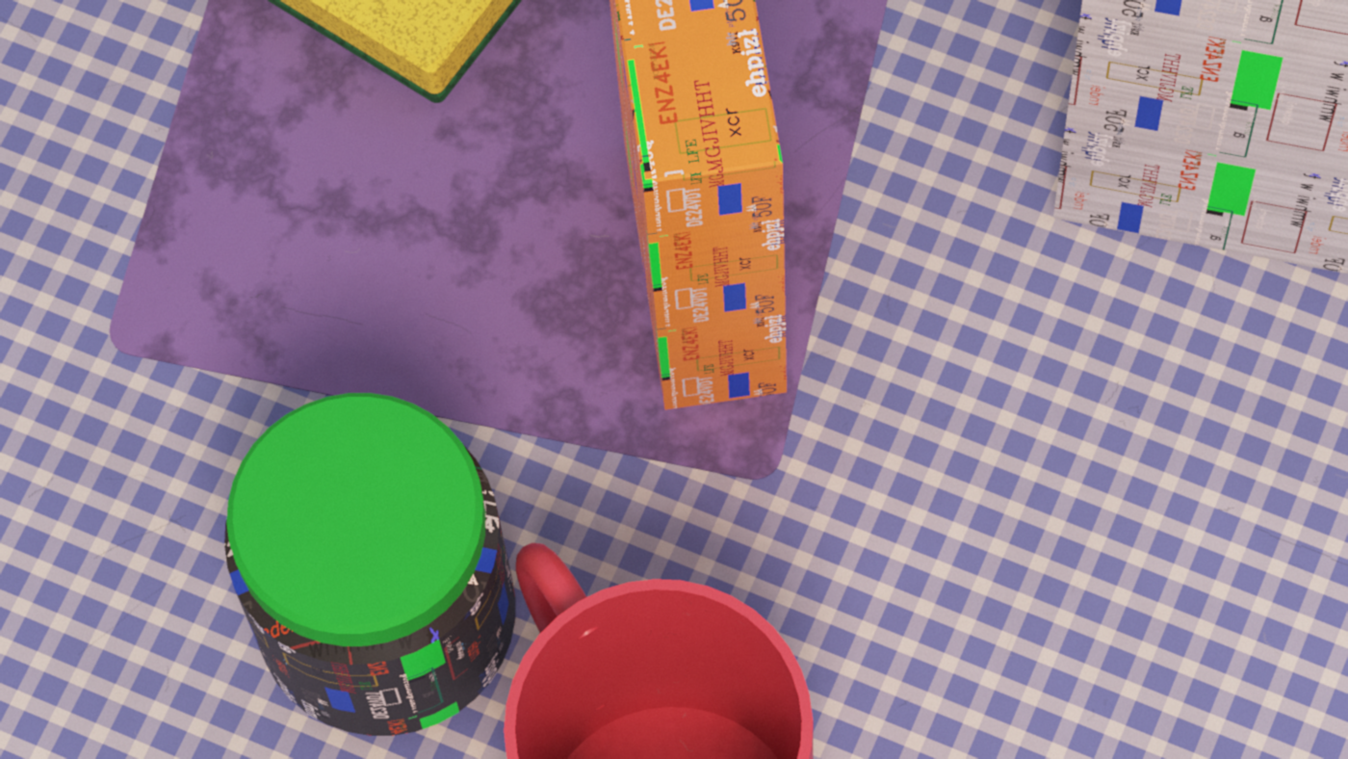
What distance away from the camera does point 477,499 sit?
112.1 cm

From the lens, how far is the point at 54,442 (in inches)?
48.60

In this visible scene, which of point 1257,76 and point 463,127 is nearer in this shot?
point 1257,76

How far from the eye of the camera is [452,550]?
1.115 m

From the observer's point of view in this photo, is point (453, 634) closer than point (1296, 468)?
Yes

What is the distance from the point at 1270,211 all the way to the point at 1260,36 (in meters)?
0.113

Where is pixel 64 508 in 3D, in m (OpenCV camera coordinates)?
(-0.190, 0.040, 1.226)

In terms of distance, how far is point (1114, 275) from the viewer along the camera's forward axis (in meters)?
1.244

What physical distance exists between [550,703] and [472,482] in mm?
68

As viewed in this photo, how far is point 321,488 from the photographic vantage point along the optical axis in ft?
3.684

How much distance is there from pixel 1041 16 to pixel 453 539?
0.294 meters

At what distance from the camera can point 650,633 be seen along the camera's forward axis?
112.5 centimetres

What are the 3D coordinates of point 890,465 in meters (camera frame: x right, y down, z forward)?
(0.067, 0.027, 1.222)

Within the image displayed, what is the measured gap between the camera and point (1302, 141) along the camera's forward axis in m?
1.163

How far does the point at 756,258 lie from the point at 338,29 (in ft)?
0.676

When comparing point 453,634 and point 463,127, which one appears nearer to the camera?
point 453,634

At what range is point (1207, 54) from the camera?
112.6 centimetres
